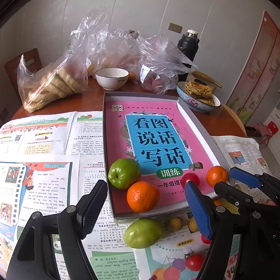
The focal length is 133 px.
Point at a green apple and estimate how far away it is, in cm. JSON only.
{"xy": [124, 173], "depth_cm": 16.3}
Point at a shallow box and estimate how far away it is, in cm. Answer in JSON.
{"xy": [202, 127], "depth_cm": 30.5}
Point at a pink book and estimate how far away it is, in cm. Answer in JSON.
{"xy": [156, 148], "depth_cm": 26.2}
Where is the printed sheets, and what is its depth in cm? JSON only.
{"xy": [42, 172], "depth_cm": 18.0}
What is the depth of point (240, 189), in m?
0.25
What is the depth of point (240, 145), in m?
0.36
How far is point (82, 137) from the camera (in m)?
0.25
